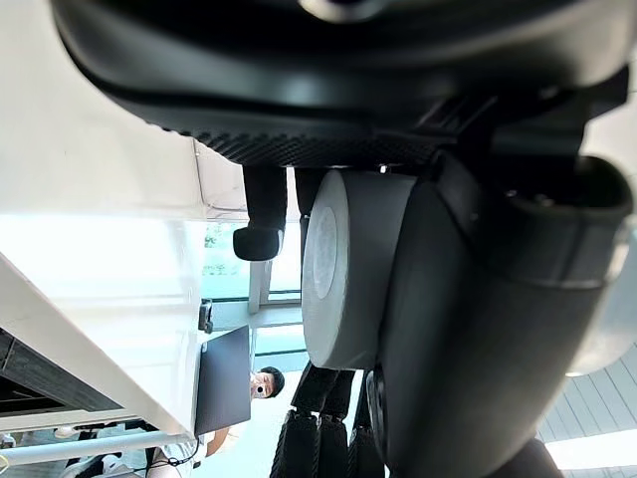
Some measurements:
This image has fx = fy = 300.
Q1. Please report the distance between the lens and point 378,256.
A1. 6.7cm

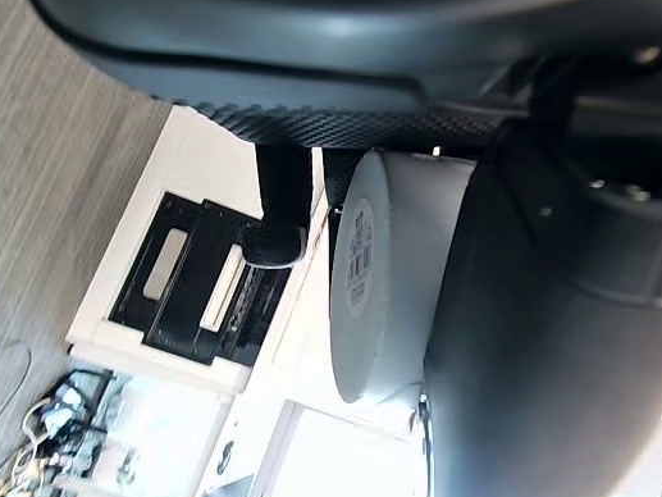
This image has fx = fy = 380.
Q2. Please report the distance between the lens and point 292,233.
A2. 13.6cm

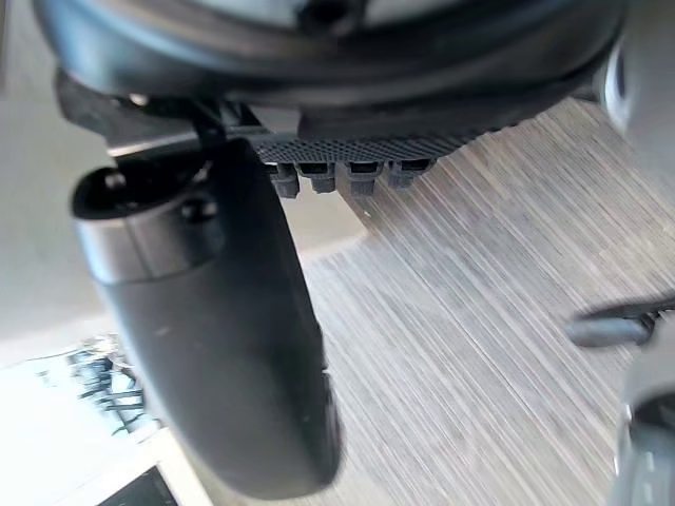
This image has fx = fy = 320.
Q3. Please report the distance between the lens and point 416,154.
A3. 8.6cm

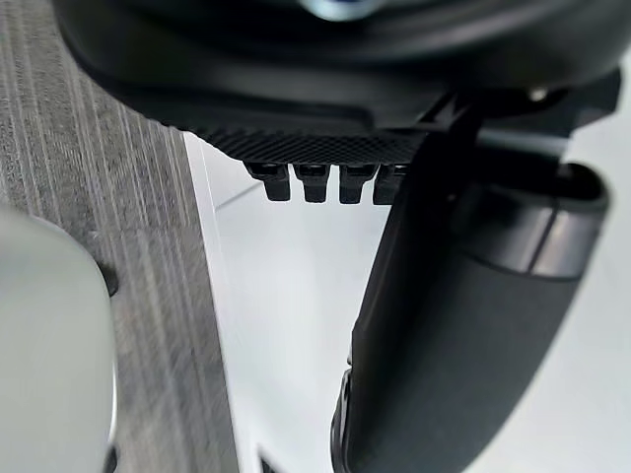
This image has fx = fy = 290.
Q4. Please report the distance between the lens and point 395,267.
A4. 4.4cm

